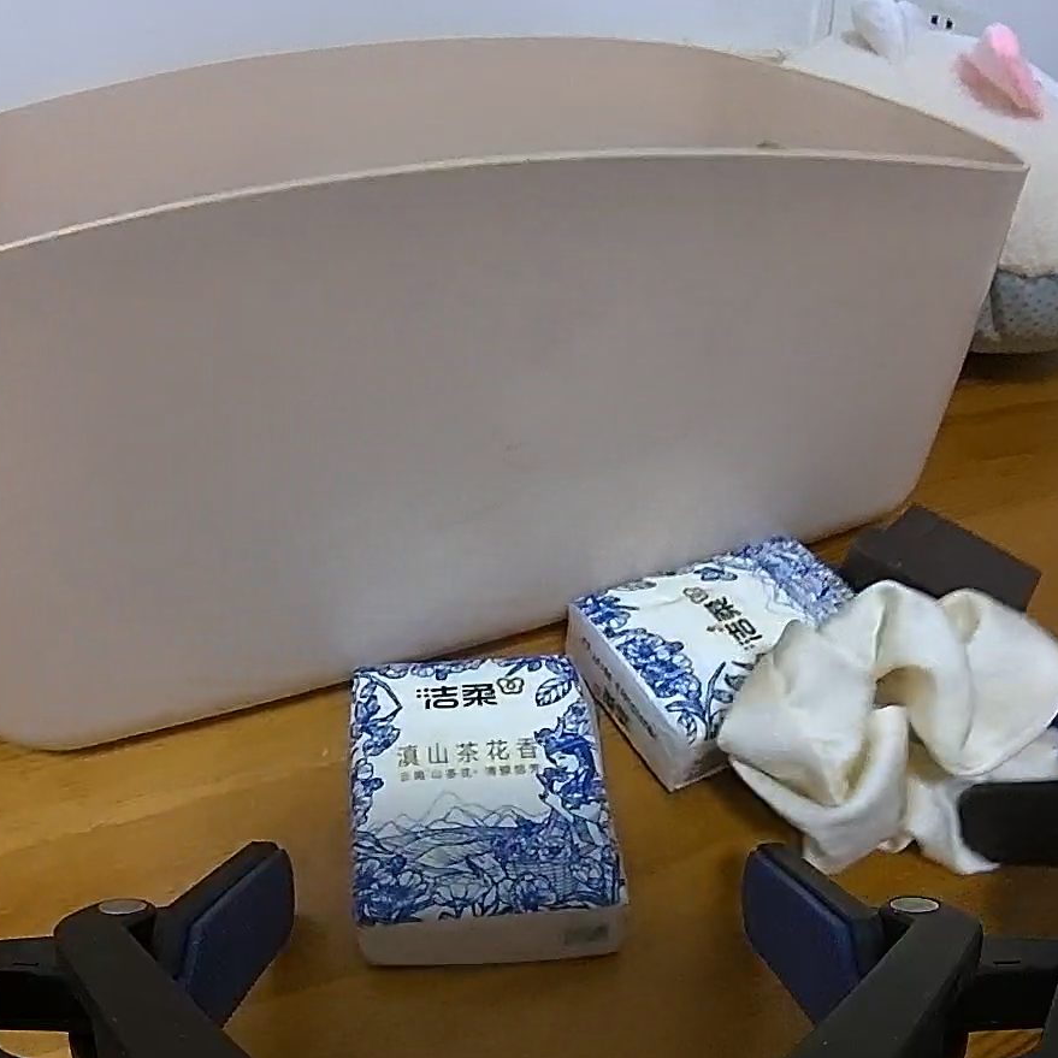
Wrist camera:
The blue-and-white tissue pack @ [484, 831]: how wide? Measure in centimetres.

4.6cm

how far away is the beige container @ [204, 390] from the blue-and-white tissue pack @ [484, 831]
Measure in centimetres.

8.7cm

Please report the distance between the lens and the beige container. Measure in centimetres.

12.9cm

